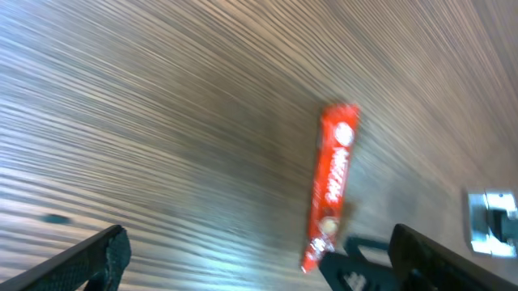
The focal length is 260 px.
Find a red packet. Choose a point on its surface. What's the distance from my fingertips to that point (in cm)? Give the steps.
Where the fingertips would meet: at (256, 238), depth ≈ 9.5 cm
Red packet: at (341, 114), depth ≈ 19.8 cm
Ahead = object depth - fingertip depth = 19.8 - 9.5 = 10.3 cm
Right of the fingertips ≈ 6.3 cm
Down from the fingertips ≈ -5.8 cm
Total distance = √(ahead² + right² + down²) = √(10.3² + 6.3² + (-5.8)²) = 13.4 cm
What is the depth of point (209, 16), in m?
0.145
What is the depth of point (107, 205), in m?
0.151
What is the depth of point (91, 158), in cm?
14.0
